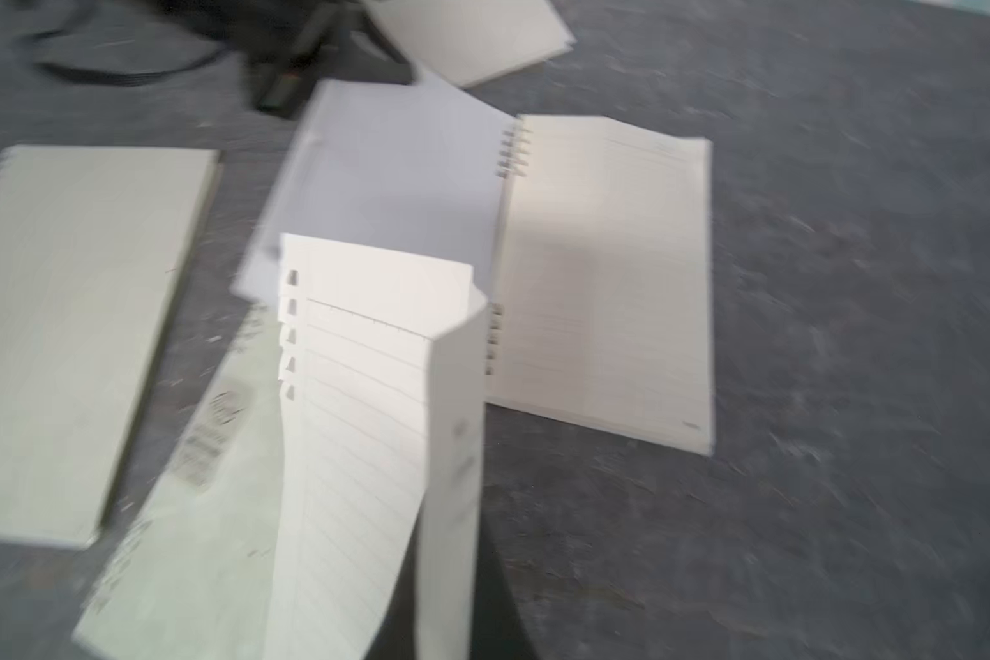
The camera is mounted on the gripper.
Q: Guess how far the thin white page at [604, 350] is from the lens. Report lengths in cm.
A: 28.8 cm
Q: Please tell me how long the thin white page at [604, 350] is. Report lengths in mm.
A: 229 mm
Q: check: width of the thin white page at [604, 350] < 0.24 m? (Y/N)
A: Y
